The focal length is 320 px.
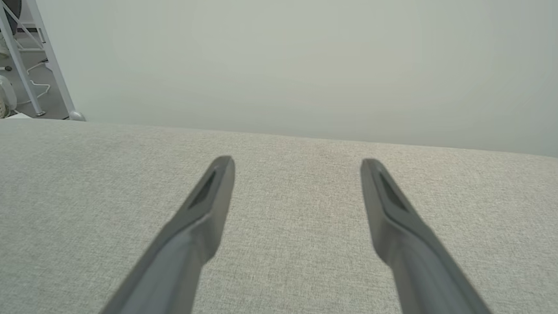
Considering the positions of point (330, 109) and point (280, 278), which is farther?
point (330, 109)

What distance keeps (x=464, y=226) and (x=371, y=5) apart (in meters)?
0.360

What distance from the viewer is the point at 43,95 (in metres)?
1.451

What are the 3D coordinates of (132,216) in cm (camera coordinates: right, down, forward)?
(-13.6, 5.5, 30.1)

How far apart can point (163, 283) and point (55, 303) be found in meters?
0.229

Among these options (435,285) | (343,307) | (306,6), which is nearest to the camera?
(435,285)

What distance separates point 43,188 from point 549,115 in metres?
0.728

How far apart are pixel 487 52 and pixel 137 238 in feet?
1.789

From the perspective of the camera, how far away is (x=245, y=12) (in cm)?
54.0

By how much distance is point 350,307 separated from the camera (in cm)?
22.7

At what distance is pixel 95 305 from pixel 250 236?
0.397 feet

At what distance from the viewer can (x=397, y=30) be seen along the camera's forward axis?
49.5 centimetres

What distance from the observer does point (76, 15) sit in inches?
24.86

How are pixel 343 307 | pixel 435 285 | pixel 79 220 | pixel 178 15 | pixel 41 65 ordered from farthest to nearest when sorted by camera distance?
pixel 41 65
pixel 178 15
pixel 79 220
pixel 343 307
pixel 435 285

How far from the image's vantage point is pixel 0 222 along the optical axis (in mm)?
300

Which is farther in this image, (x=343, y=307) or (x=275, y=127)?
(x=275, y=127)

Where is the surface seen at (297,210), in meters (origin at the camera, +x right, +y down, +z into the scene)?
(0.017, 0.050, 0.304)

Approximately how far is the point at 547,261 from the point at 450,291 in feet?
0.914

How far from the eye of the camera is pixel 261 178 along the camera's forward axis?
1.140 feet

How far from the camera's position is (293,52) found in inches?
21.99

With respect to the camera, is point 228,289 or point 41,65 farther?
point 41,65

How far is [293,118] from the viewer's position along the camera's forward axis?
0.633 meters

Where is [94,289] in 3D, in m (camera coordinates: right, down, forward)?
(-0.137, 0.097, 0.241)
